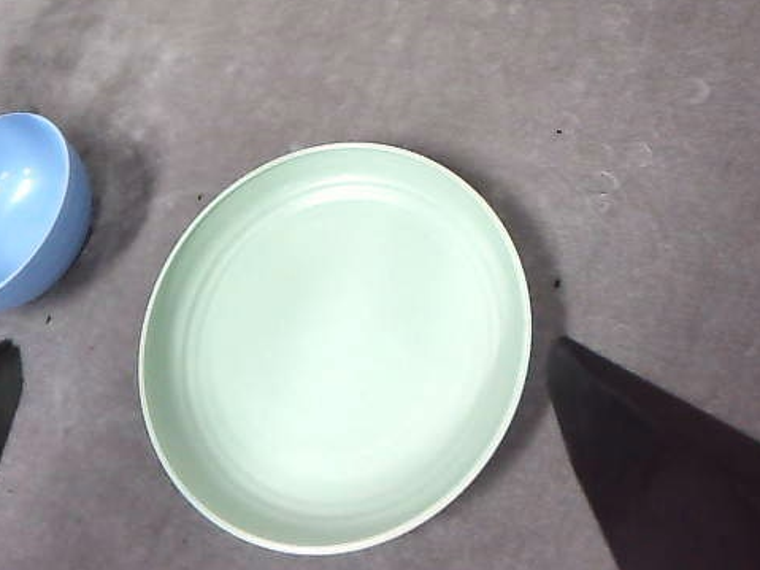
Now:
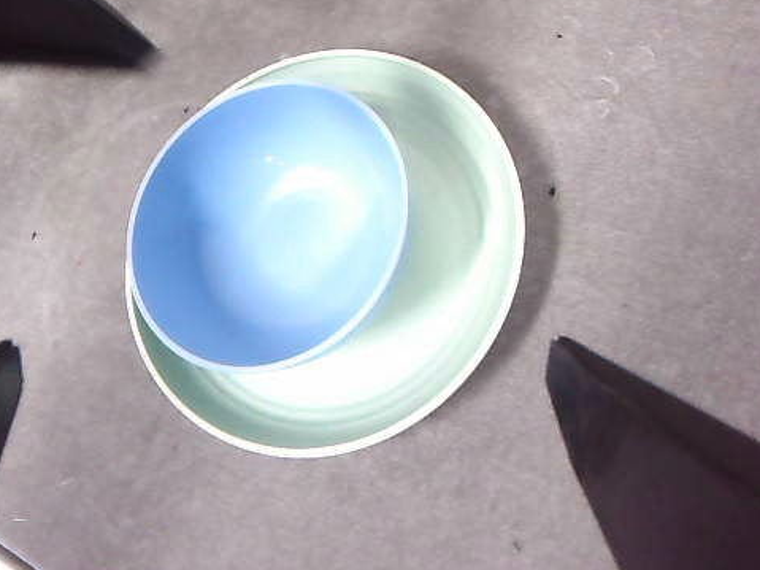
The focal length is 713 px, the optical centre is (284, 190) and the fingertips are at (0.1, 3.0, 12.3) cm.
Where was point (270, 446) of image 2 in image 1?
[281, 542]
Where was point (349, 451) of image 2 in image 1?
[361, 548]
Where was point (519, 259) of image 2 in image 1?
[527, 351]
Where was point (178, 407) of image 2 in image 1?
[189, 499]
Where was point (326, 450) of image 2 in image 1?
[337, 547]
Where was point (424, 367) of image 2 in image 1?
[437, 458]
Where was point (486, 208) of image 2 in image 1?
[493, 299]
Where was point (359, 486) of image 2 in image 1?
out of view
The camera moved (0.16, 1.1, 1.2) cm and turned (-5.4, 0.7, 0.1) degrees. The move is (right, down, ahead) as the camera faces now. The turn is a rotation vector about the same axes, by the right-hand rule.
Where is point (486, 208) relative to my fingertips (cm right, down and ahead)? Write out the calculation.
Match in image 1: (493, 299)
Lens distortion: small
Without the rotation = (493, 299) rotated by (5.4, -0.7, -0.1) degrees = (482, 230)
Shift in y = 230 - 208 = 22 px
Pixels from centre = 230 - 190 = 40 px
Depth = (focal length * move down - pixels from centre * move ahead) / shift = (713 * 1.1 - 40 * 1.2) / 22 = (784.3 - 48) / 22 = 736.3 / 22 = 33.5 cm
Right of the camera = (x - centre x) * depth / focal length = (486 - 284) * 33.5 / 713 = 9.5 cm
Down from the camera = (y - centre y) * depth / focal length = (208 - 190) * 33.5 / 713 = 0.8 cm
Offset = (right, down, depth) - fingertips = (9.5, 0.8, 33.5) - (0.1, 3.0, 12.3) = (9.4, -2.2, 21.2) cm
Is that point where the fingertips would close? no
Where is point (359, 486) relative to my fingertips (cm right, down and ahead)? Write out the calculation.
Match in image 1: out of view, so can't triangulate
Estimated depth ≈ 31.1 cm
Right of the camera = (x - centre x) * depth / focal length = (359 - 284) * 31.1 / 713 = 3.3 cm
Down from the camera = (y - centre y) * depth / focal length = (486 - 190) * 31.1 / 713 = 12.9 cm
Offset = (right, down, depth) - fingertips = (3.3, 12.9, 31.1) - (0.1, 3.0, 12.3) = (3.2, 9.9, 18.8) cm
Is that point where the fingertips would close? no
